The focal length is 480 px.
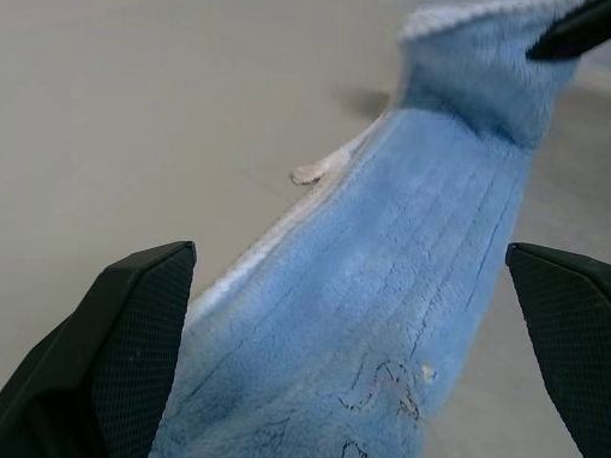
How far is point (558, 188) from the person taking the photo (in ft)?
0.94

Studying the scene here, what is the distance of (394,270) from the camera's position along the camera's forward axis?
20.2cm

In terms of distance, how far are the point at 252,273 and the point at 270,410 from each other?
59 mm

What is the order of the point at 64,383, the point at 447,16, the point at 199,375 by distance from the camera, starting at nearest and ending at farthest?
the point at 64,383 < the point at 199,375 < the point at 447,16

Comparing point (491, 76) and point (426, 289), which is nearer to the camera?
point (426, 289)

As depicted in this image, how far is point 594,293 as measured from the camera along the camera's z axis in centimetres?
7.5

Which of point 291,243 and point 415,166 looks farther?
point 415,166

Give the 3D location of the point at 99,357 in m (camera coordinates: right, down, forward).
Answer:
(-0.027, 0.017, 0.062)

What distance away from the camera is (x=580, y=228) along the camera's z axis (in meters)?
0.26

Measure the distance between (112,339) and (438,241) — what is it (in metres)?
0.18

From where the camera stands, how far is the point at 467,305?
7.71 inches

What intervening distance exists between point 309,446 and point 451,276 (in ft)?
0.35

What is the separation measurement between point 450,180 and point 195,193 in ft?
0.45

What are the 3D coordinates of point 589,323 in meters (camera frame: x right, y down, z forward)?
(0.046, 0.015, 0.076)

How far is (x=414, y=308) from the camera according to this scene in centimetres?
18.7

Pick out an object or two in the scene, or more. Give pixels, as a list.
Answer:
- beige table (99, 84)

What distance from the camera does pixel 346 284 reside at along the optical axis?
19.1 cm

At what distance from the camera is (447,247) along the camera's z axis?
0.22 m
